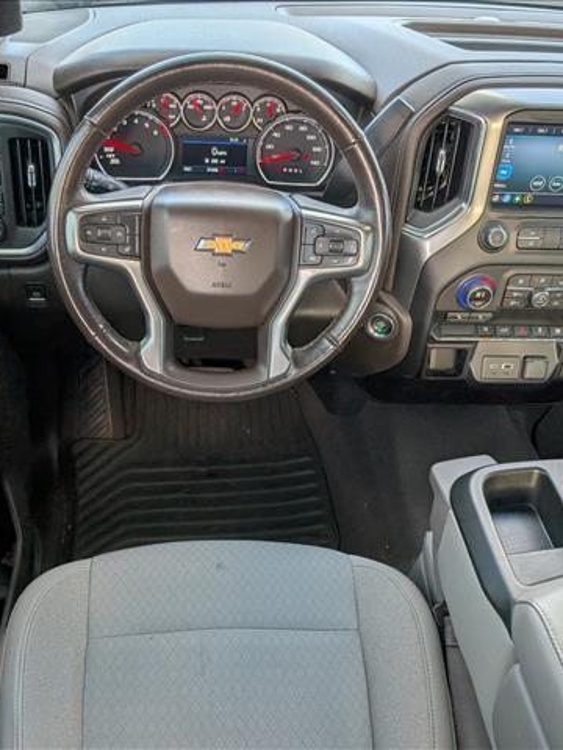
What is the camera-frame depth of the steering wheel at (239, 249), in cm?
79.7
